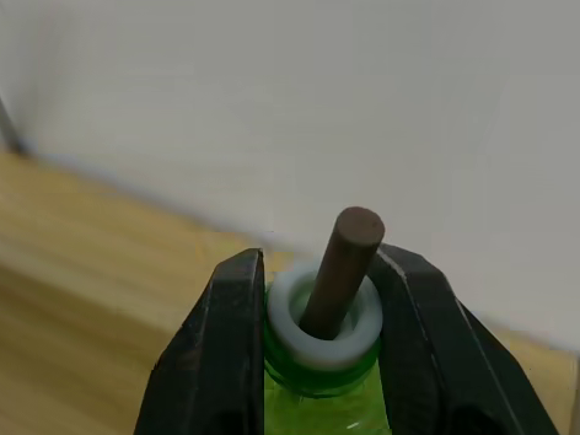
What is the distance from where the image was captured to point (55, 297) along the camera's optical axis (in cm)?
22.8

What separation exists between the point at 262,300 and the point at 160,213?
0.202m

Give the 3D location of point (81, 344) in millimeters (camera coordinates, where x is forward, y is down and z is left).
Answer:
(215, 58, 94)

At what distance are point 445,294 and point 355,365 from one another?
0.065 feet

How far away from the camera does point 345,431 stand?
0.101 metres

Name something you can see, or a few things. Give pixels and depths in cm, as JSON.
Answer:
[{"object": "green bottle", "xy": [322, 409], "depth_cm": 9.8}]

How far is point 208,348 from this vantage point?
0.066 metres

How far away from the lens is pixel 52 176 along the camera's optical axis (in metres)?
0.277

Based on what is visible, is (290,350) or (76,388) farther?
(76,388)

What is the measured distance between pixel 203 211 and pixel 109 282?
0.215 ft

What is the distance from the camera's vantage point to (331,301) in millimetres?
80

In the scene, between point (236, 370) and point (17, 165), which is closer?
point (236, 370)

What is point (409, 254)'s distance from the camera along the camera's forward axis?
0.288 ft

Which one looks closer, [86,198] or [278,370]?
[278,370]

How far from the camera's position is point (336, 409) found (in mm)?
99

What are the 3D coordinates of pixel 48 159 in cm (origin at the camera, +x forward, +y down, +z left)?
(28.7, -3.5, 14.7)

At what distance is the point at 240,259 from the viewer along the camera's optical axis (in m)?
0.088
